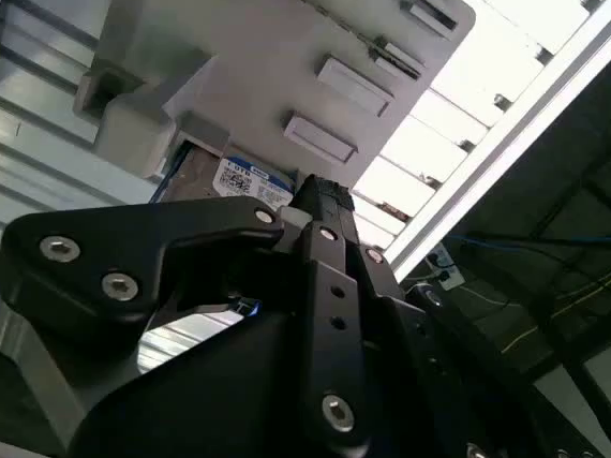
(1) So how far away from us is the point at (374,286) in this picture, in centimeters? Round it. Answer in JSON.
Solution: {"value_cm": 11}
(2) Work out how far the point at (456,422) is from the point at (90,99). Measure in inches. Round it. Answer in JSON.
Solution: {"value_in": 12}
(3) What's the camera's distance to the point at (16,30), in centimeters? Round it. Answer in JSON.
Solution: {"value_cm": 29}
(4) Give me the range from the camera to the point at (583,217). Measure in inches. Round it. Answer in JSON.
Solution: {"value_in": 50}
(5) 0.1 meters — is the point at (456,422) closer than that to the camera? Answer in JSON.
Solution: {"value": true}
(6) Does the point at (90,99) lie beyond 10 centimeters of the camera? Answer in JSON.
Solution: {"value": true}
